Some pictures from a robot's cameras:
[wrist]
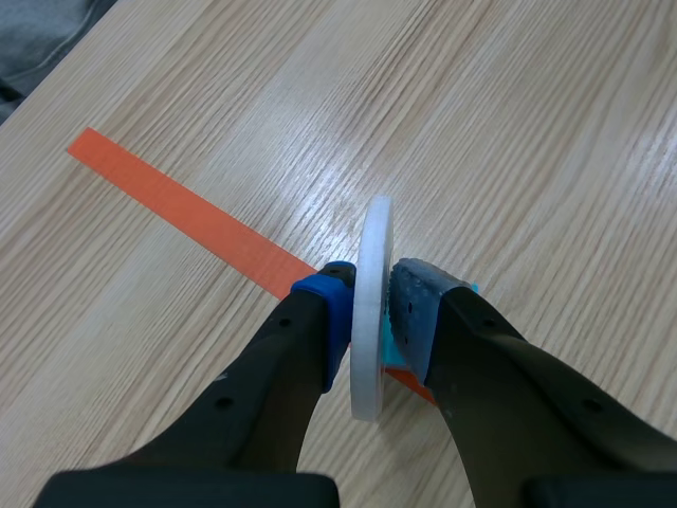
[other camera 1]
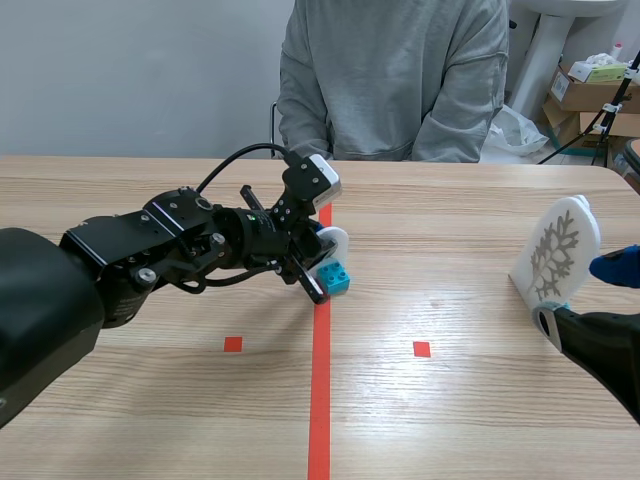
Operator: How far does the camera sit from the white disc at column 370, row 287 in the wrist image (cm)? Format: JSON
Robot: {"result_cm": 10.1}
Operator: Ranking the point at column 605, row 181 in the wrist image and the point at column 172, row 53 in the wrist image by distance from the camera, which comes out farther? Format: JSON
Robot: {"result": "point at column 172, row 53 in the wrist image"}
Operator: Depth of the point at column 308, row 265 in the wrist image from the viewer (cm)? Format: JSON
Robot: {"result_cm": 19.6}
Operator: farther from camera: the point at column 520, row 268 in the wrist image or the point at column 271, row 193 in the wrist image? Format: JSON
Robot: {"result": "point at column 271, row 193 in the wrist image"}
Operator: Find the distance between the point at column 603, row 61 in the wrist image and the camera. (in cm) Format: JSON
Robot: {"result_cm": 19.3}
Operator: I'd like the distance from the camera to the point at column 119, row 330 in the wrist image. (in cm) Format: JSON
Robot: {"result_cm": 20.9}
